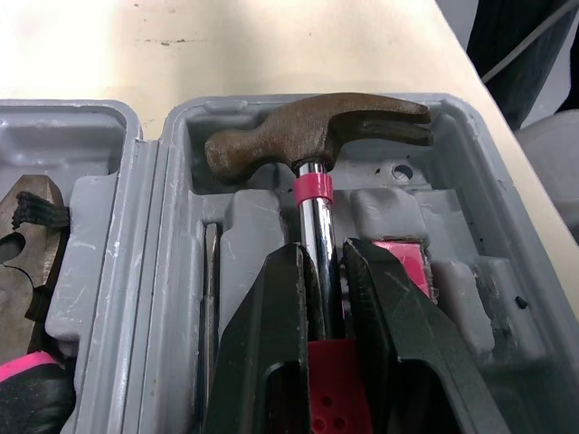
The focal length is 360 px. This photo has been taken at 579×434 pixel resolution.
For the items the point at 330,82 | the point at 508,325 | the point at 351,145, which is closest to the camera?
the point at 508,325

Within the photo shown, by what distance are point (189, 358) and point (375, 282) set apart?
5.5 centimetres

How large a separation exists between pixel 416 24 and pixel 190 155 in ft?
0.541

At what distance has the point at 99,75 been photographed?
0.563ft

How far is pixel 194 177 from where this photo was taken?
12.6 centimetres

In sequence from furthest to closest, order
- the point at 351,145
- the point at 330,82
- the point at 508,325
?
the point at 330,82, the point at 351,145, the point at 508,325

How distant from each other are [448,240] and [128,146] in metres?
0.116

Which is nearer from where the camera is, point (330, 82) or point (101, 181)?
point (101, 181)

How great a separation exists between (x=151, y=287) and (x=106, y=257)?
0.65 inches

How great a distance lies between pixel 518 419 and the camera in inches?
4.00

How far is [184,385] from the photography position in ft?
0.298

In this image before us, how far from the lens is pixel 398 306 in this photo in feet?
0.219

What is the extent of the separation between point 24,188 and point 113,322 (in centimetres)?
5.9

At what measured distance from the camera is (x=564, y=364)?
3.83 inches

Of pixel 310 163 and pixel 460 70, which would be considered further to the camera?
pixel 460 70

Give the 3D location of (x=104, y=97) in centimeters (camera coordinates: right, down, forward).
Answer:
(-8.8, -5.6, 16.4)

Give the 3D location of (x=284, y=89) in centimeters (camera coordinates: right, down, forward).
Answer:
(-0.4, -6.3, 17.4)

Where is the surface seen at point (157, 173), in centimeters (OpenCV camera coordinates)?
(-4.6, -1.5, 12.0)

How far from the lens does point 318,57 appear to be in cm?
18.8

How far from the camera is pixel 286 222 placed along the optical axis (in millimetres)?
118

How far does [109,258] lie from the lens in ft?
0.338

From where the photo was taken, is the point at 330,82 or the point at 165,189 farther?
the point at 330,82

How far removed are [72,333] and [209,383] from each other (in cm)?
3.9
